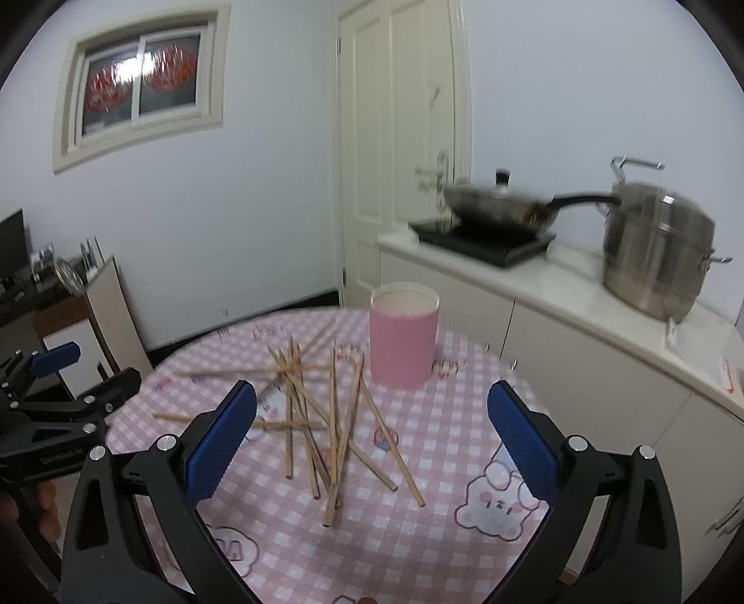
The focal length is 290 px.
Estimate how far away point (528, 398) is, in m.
0.311
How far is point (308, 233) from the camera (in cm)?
174.3
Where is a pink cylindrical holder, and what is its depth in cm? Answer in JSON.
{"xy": [399, 368], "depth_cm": 32.8}
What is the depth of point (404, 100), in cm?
105.5
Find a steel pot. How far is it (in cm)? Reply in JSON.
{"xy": [500, 206], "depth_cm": 54.8}
